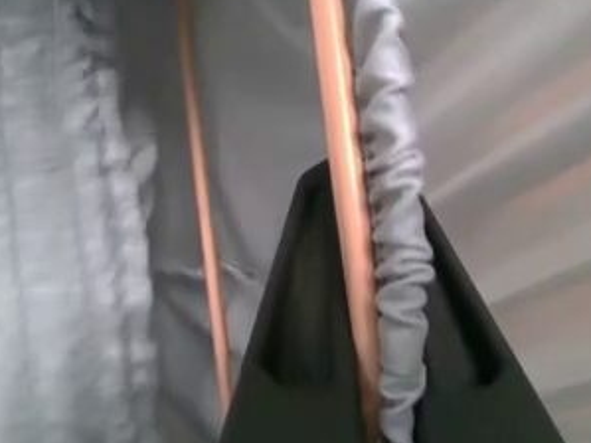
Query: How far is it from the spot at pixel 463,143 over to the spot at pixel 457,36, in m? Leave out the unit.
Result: 0.23
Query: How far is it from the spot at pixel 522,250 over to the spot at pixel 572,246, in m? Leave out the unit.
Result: 0.11
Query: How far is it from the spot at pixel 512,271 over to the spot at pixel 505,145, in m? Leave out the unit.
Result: 0.26
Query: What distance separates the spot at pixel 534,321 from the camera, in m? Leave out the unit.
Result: 1.27
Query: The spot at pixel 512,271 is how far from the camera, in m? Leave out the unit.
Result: 1.30
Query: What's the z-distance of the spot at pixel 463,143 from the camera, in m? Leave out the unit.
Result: 1.36
